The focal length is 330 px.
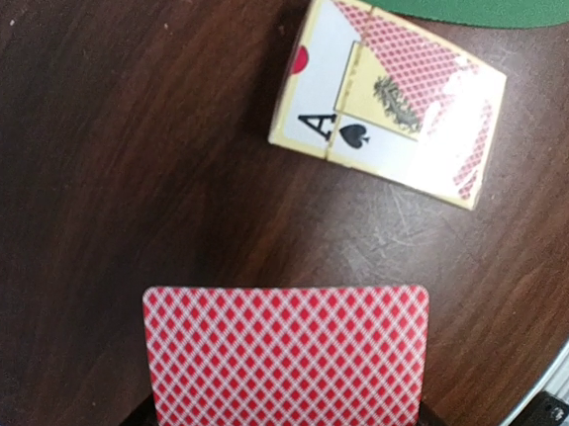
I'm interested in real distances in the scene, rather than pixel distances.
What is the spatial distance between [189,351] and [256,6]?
0.436 ft

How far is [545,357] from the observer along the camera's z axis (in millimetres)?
177

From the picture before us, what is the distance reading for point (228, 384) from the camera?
2.55 inches

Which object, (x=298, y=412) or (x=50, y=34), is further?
(x=50, y=34)

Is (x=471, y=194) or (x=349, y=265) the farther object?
(x=349, y=265)

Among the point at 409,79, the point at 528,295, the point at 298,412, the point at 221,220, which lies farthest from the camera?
the point at 528,295

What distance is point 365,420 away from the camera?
64 millimetres

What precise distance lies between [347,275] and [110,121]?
0.128 meters

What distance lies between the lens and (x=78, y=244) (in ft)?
0.453

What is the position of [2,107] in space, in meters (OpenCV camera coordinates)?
(-0.142, -0.056, 0.121)

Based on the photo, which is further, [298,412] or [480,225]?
[480,225]

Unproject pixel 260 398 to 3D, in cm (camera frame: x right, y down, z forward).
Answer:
(-0.5, 4.0, 6.4)

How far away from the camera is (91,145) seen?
130 mm

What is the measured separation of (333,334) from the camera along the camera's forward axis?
0.065 metres

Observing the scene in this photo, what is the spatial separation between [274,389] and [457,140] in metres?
0.114

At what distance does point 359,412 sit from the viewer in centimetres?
6.4

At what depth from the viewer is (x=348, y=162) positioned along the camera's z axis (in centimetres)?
12.0

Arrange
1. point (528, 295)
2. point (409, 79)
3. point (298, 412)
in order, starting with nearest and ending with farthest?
1. point (298, 412)
2. point (409, 79)
3. point (528, 295)

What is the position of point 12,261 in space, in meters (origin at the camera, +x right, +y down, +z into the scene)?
(-0.146, 0.024, 0.136)

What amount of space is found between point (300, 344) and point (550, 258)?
0.619 feet

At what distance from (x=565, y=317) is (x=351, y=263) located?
18.0 centimetres

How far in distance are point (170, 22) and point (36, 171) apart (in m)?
0.094

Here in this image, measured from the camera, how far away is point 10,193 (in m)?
0.130
